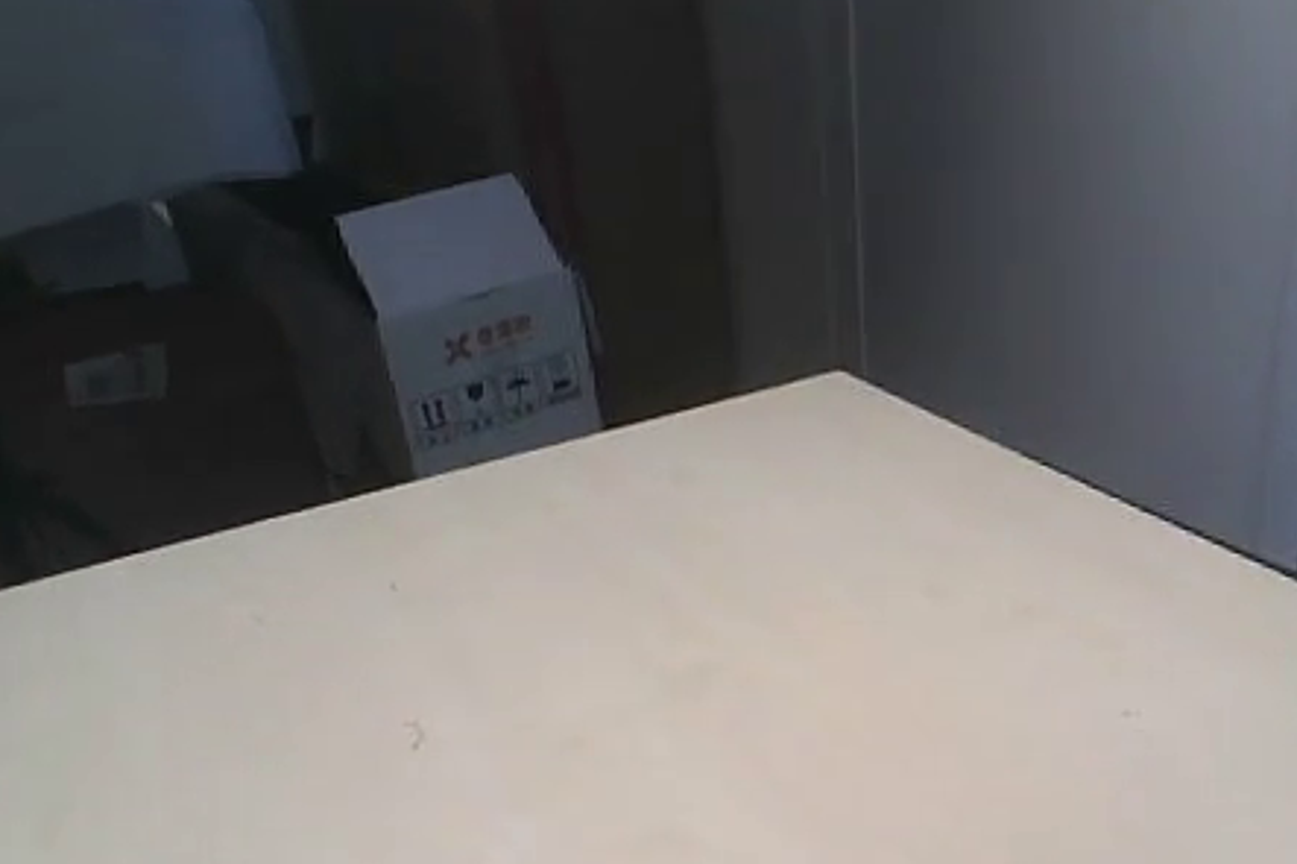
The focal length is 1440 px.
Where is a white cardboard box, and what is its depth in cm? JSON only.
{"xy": [464, 306], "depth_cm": 140.0}
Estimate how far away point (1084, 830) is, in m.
0.413
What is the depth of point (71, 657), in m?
0.554
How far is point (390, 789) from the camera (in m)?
0.458
